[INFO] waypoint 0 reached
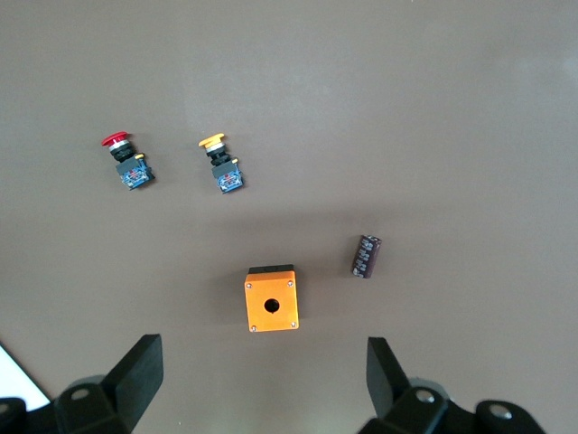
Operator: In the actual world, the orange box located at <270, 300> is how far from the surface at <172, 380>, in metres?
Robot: 0.245
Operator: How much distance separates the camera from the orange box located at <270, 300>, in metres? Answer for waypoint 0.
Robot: 0.509
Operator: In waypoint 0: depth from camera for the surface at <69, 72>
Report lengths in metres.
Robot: 0.489
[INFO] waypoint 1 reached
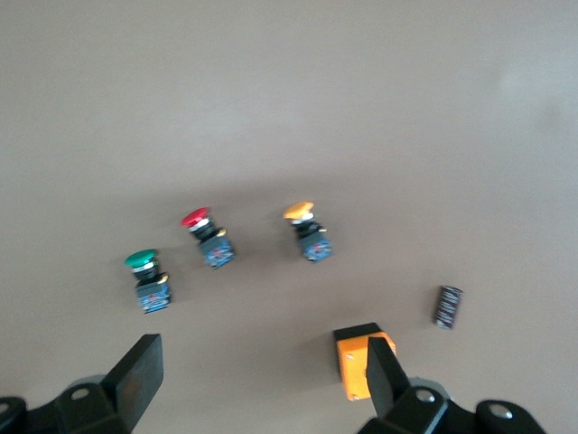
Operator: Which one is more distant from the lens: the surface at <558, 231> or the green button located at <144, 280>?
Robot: surface at <558, 231>
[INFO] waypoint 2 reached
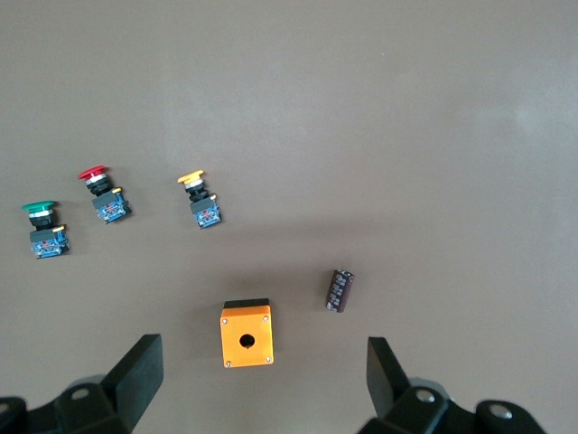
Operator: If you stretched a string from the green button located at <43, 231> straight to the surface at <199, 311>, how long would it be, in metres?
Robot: 0.249
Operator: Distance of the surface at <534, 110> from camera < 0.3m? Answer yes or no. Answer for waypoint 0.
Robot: No.
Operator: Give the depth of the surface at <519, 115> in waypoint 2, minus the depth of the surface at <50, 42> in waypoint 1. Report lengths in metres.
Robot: 0.140
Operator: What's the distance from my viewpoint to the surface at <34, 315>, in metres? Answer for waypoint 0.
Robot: 0.562
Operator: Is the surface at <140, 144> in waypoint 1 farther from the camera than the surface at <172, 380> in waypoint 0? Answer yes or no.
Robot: No.
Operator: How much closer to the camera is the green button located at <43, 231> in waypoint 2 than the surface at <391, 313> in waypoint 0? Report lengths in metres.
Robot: 0.084
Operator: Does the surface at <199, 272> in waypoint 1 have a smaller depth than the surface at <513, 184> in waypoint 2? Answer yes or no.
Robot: Yes.
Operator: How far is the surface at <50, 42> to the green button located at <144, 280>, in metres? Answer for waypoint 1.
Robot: 0.311
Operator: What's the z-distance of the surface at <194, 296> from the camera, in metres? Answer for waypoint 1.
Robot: 0.496
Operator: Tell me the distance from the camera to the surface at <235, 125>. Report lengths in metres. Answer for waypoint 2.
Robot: 0.515
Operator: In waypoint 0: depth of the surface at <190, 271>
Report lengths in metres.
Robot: 0.551
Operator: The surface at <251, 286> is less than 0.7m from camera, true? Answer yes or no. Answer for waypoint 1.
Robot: Yes.
